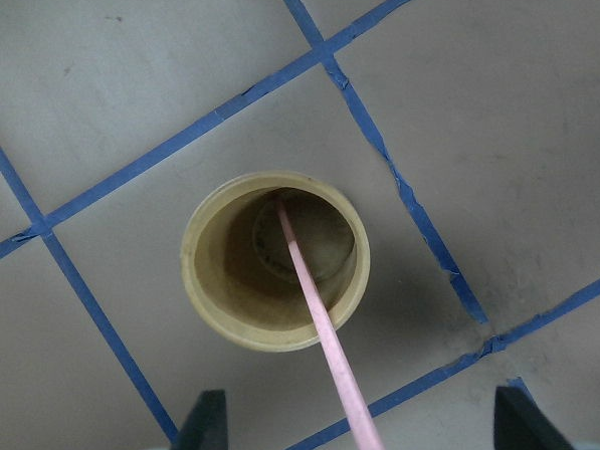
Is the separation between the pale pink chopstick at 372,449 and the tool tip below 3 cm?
yes
